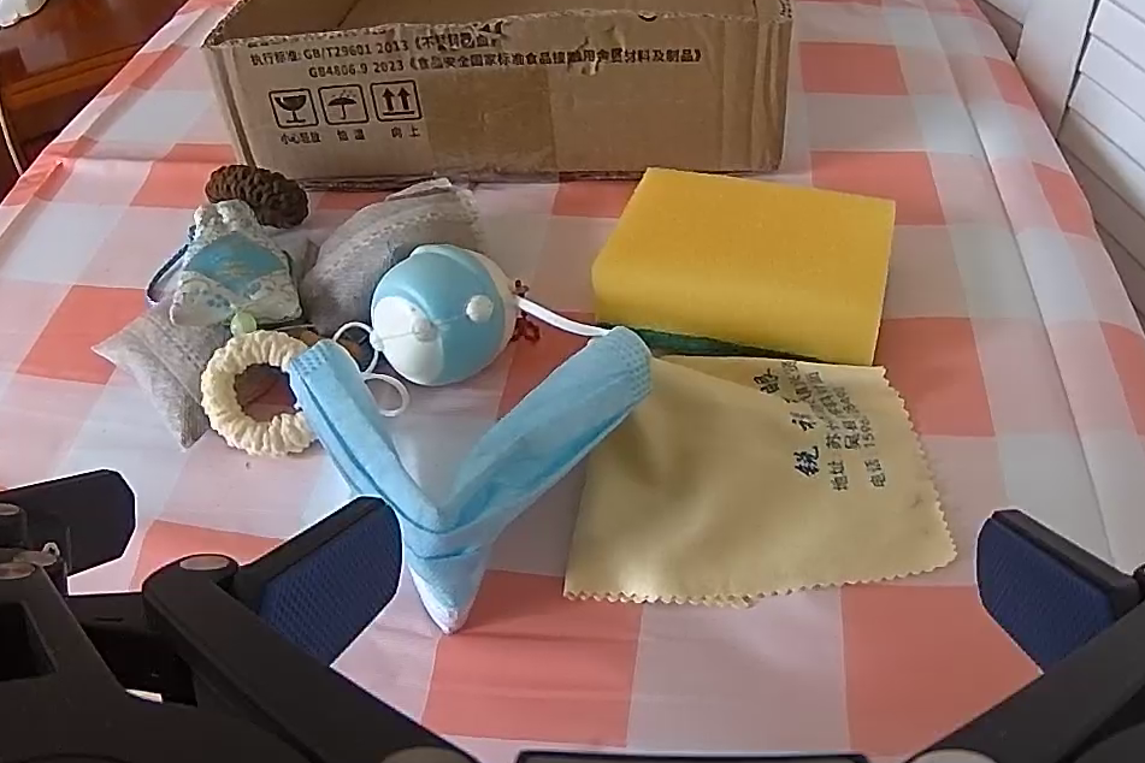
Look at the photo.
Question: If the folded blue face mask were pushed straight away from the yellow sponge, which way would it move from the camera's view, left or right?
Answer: Left.

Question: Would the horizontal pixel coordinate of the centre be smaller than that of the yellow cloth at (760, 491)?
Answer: Yes.

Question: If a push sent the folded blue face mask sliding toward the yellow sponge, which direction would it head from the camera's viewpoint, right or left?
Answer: Right.

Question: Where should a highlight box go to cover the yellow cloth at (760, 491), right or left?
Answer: Right.

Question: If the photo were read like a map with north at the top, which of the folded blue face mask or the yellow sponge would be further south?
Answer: The folded blue face mask.

